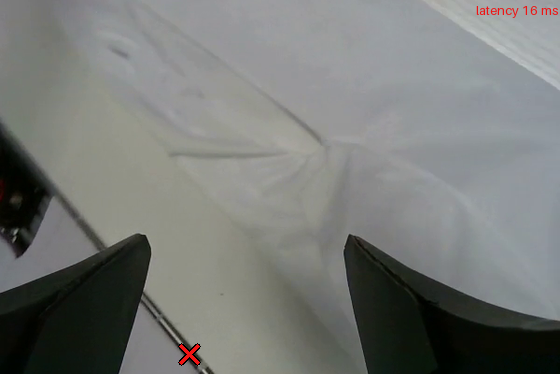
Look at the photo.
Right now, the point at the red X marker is 252 mm from the gripper tips.
